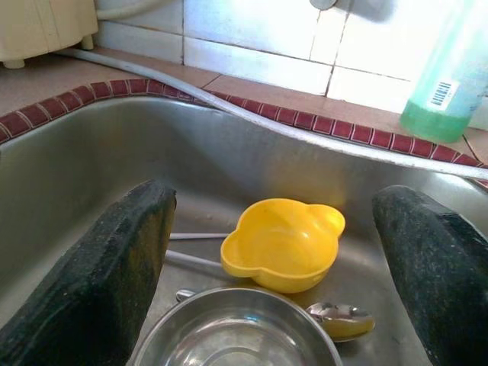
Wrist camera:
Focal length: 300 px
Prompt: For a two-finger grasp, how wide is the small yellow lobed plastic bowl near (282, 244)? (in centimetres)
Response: That'd be about 11 cm.

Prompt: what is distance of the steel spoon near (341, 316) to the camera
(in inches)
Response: That's 12 in.

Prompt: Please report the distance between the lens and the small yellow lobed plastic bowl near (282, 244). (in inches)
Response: Roughly 13 in from the viewpoint.

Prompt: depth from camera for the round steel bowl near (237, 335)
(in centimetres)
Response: Its depth is about 28 cm.

